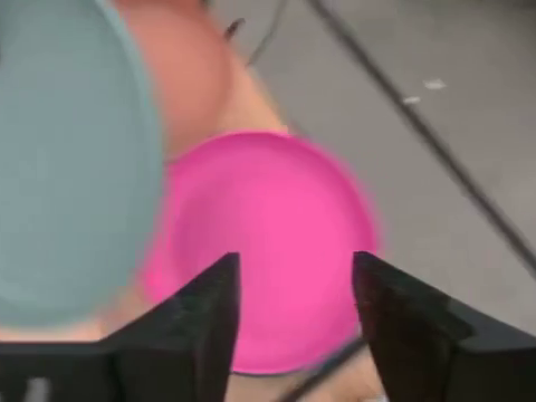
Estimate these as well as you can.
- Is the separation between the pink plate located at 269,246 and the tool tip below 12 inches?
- Yes
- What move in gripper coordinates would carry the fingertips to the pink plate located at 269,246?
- 0.4 inches to the left, 3.6 inches down and 7.3 inches forward
